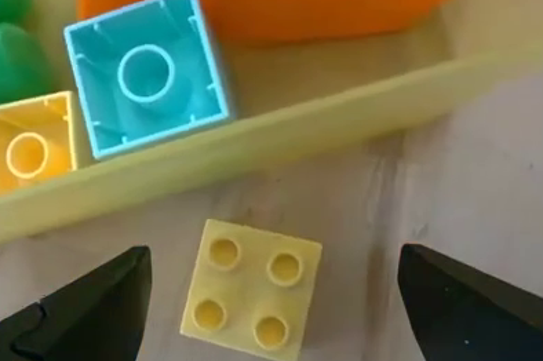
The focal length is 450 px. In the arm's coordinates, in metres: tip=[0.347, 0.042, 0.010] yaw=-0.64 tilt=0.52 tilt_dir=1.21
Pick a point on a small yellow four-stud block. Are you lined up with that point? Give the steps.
Small yellow four-stud block: at (251, 285)
Spot straight below the gripper: (279, 261)
Gap right in the image ≈ -0.007 m
Gap up in the image ≈ -0.006 m
Image right, in the arm's axes = (cos(yaw), sin(yaw)) = (cos(-0.64), sin(-0.64)) = (0.802, -0.597)
Image up, in the arm's axes = (-sin(yaw), cos(yaw)) = (0.597, 0.802)
Move = gap right · image right + gap up · image up = -0.007 · (0.802, -0.597) + (-0.006) · (0.597, 0.802) = (-0.009, -0.001) m
New position = tip + move = (0.347, 0.042) + (-0.009, -0.001) = (0.338, 0.041) m
Length of the move = √((-0.009)² + (-0.001)²) = 0.009 m
Lined up (within 0.02 m)? 0.009 < 0.02, so yes
